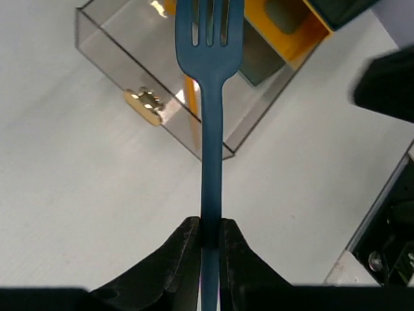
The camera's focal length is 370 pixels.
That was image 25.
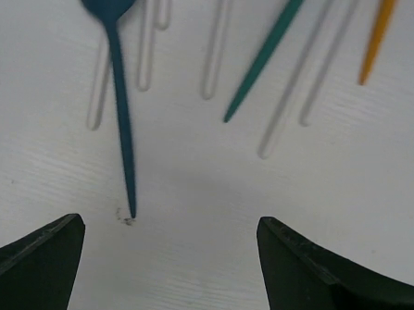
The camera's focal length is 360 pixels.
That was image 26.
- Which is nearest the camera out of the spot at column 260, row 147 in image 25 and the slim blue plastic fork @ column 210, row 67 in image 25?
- The slim blue plastic fork @ column 210, row 67 in image 25
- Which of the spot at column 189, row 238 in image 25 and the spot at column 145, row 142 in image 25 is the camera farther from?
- The spot at column 145, row 142 in image 25
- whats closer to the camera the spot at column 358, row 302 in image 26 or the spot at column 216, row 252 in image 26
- The spot at column 358, row 302 in image 26
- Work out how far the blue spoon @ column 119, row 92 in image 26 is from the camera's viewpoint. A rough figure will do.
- 230 mm
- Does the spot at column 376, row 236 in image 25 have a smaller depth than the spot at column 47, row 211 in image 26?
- Nope
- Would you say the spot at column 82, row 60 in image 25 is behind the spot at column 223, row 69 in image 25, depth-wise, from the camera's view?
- Yep
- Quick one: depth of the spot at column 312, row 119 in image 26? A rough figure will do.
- 256 mm
